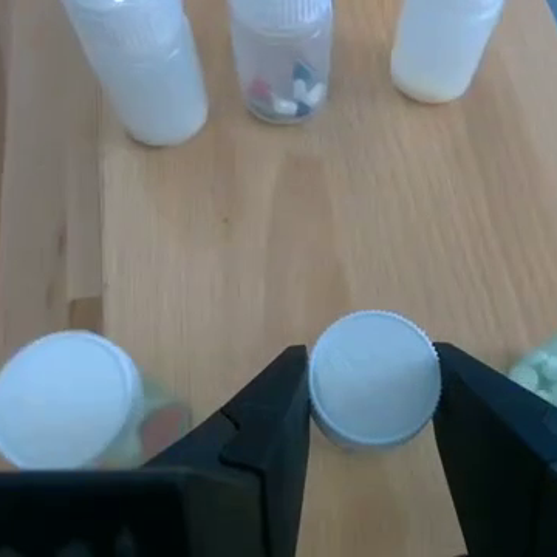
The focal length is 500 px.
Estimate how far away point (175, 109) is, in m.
0.170
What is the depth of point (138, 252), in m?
0.170
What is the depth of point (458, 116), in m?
0.199
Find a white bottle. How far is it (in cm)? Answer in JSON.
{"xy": [446, 28], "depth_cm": 16.4}
